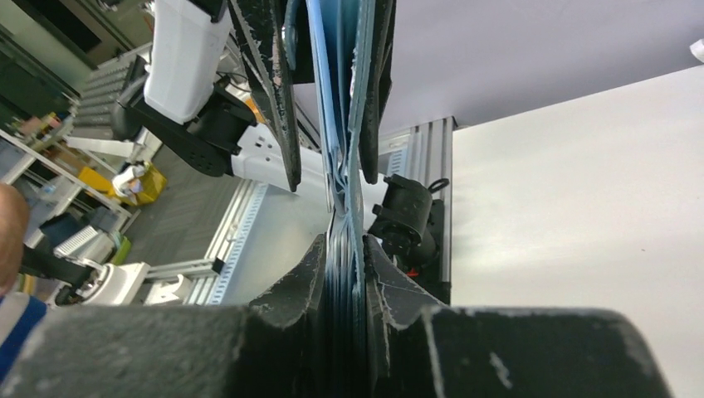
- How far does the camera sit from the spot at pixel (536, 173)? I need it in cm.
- 54.2 cm from the camera.
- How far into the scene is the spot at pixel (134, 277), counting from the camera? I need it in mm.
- 846 mm or so.
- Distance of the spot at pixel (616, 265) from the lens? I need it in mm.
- Roughly 414 mm from the viewpoint.
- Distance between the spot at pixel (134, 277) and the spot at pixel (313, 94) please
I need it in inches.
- Best guess: 23.8 in.
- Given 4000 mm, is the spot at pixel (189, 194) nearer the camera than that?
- yes
